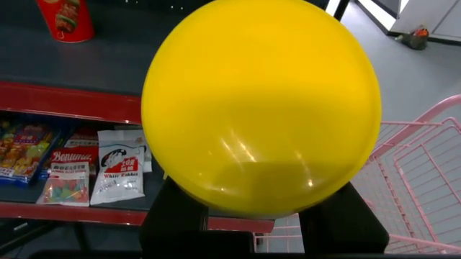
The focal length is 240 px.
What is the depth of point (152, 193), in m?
0.678
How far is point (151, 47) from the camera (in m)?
0.428
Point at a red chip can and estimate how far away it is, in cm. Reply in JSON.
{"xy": [66, 14], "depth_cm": 36.4}
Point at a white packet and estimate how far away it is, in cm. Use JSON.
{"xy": [119, 180], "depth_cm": 66.0}
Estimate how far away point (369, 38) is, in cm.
287.2
